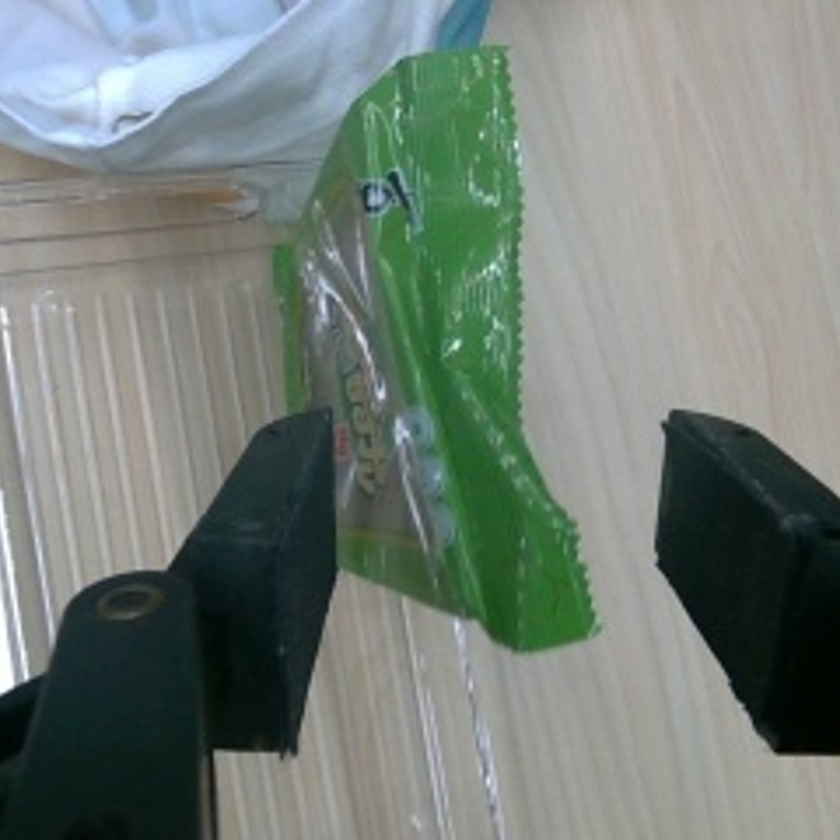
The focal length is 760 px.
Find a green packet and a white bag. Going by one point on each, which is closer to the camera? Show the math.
Green packet: at (393, 271), depth ≈ 14.9 cm
White bag: at (103, 82), depth ≈ 19.9 cm
Compare the depths: 14.9 < 19.9
Answer: green packet
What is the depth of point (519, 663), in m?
0.29
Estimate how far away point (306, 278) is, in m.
0.22
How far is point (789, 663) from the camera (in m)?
0.07
